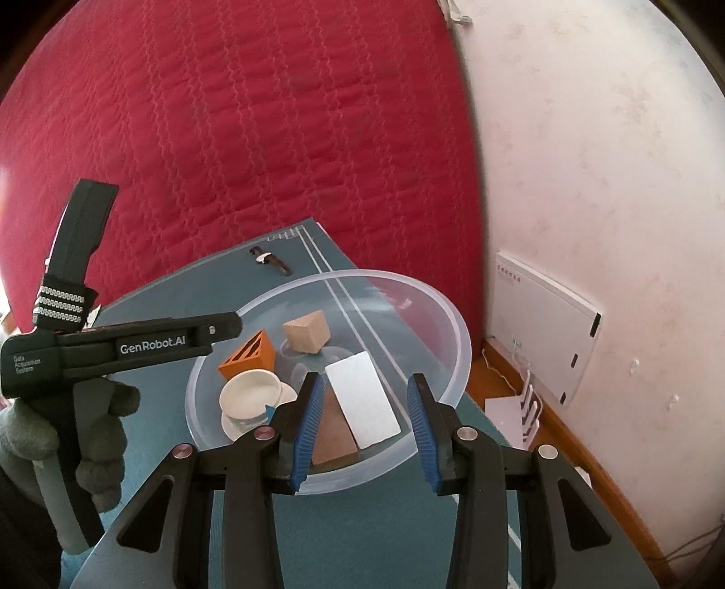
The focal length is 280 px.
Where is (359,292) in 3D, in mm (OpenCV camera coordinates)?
(-5, -16, 293)

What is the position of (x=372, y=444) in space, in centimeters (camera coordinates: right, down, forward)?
(0.6, 8.8, 16.5)

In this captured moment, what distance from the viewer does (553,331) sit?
0.64 meters

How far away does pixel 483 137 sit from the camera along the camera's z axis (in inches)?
25.48

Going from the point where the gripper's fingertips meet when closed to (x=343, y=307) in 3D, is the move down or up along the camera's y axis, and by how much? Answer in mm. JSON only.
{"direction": "up", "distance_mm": 35}

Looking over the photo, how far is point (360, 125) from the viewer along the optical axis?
0.56 meters

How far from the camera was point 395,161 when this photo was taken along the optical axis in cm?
62.7

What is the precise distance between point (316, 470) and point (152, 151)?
0.71m

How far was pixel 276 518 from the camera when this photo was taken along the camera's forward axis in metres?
0.13

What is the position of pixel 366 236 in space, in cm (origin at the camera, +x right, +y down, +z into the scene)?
(0.6, -17.7, 69.2)

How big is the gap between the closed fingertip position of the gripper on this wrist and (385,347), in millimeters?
112

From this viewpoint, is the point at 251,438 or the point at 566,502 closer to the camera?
the point at 566,502

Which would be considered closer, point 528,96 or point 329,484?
point 329,484

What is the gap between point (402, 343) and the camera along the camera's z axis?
0.24 m

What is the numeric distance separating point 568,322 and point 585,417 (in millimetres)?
290

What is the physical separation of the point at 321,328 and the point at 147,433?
0.675ft

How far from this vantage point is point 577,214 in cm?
46.0

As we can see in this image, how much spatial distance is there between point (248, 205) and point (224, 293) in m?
0.28

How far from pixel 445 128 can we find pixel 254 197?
1.715 feet

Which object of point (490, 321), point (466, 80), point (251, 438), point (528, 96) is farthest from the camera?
point (490, 321)

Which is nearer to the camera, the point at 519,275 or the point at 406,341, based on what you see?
the point at 406,341

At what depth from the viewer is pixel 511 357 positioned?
87.2cm

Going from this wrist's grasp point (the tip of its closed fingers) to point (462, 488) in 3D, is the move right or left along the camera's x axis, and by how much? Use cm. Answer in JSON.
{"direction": "right", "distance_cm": 2.6}

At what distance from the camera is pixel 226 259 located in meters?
0.53

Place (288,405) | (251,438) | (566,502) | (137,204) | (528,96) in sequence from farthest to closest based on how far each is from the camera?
(137,204) > (528,96) > (288,405) > (251,438) > (566,502)

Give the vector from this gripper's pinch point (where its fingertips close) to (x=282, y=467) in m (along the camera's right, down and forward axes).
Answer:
(-0.024, 0.008, -0.064)

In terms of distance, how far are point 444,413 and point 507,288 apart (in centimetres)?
82.6
